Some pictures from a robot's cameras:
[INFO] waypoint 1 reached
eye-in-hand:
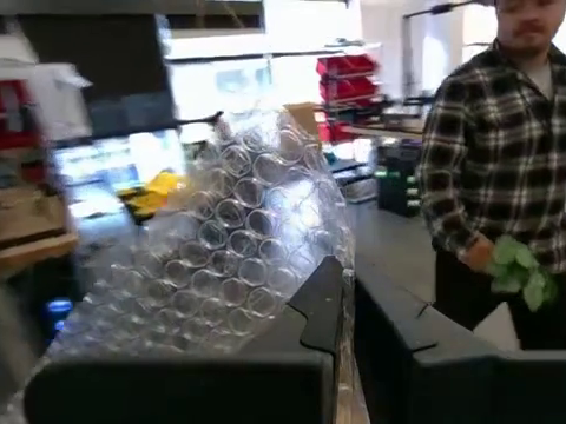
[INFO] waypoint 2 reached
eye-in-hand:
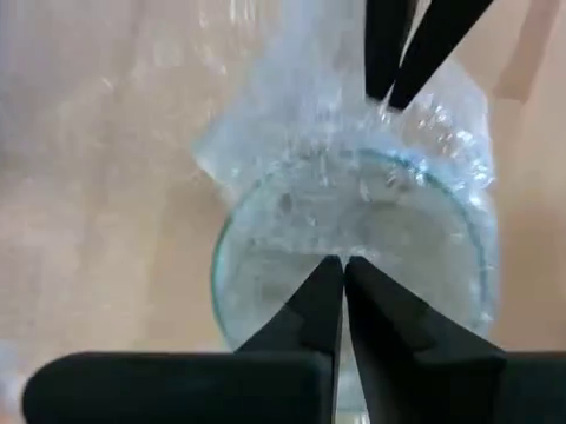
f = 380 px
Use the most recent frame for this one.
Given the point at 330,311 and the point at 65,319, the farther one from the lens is the point at 65,319.
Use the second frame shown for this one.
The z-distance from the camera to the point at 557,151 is 18 cm.
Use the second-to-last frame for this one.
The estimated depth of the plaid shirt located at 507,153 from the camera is 86 cm.
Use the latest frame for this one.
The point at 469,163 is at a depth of 19 cm.
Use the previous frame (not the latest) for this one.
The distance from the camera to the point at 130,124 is 331 cm.
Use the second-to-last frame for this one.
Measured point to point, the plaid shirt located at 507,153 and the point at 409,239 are 203 cm apart.
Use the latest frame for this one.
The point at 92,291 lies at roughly 22 cm from the camera.
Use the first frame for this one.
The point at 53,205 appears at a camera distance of 152 cm.
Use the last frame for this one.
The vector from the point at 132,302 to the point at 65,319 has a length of 4 cm.
